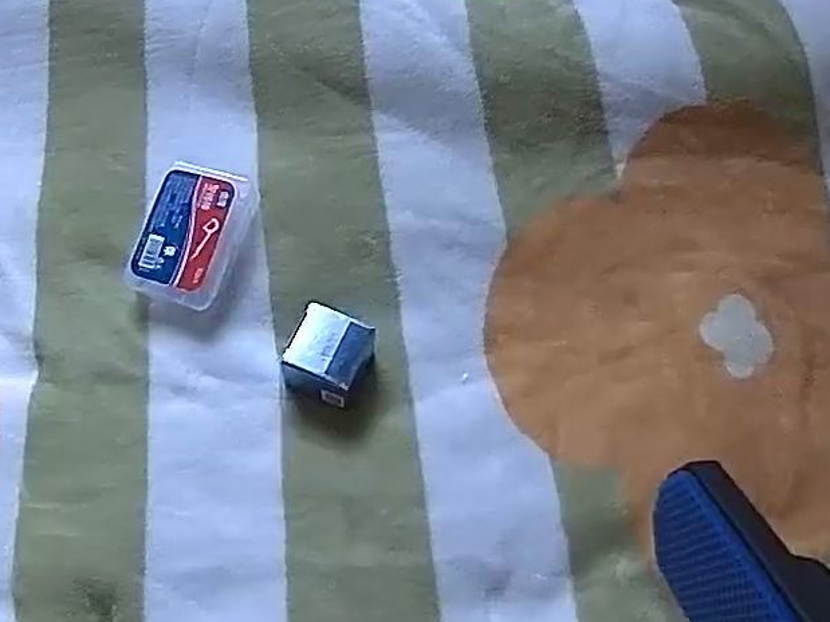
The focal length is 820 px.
- A puck slides from the flat plastic case at pixel (191, 236) horizontally toward the right border of the image. Will it go over the image's central vertical line?
= yes
- Which side, right or left, should the arm veer to avoid clipping the flat plastic case at pixel (191, 236)?
= right
